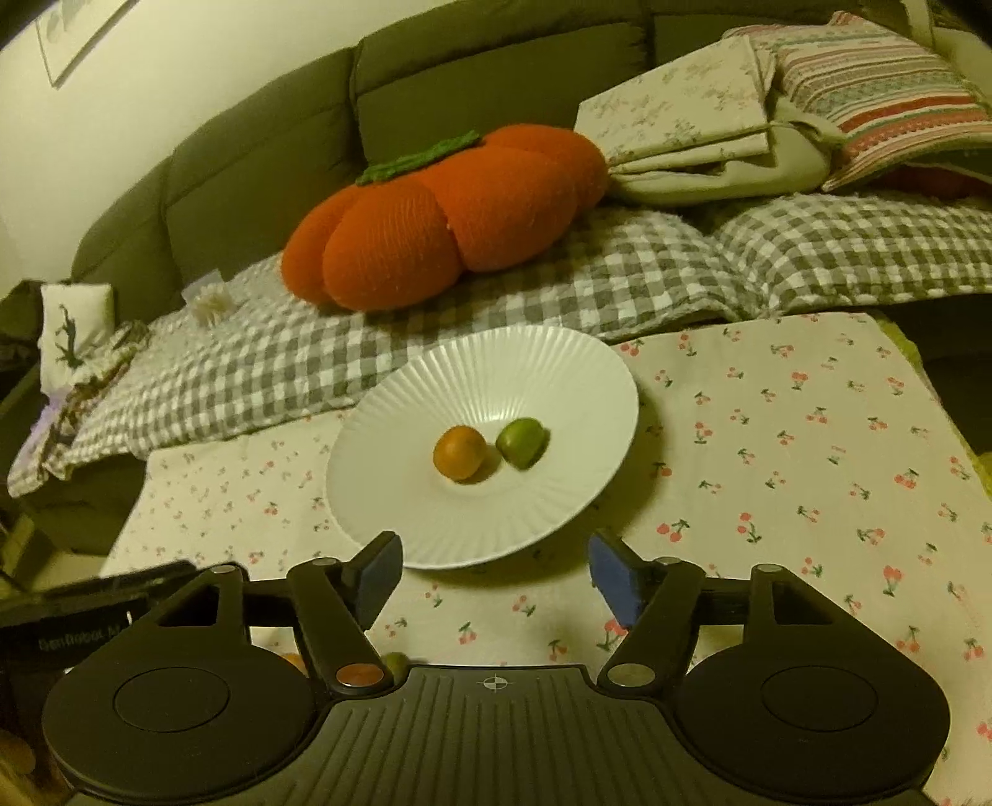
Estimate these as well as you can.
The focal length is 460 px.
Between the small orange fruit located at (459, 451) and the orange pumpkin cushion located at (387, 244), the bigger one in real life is the orange pumpkin cushion.
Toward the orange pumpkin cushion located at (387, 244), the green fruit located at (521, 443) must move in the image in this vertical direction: up.
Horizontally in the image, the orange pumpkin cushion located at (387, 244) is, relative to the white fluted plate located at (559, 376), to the left.
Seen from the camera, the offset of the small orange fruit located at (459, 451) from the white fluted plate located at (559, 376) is 6.8cm to the left, 5.2cm down and 2.9cm back.
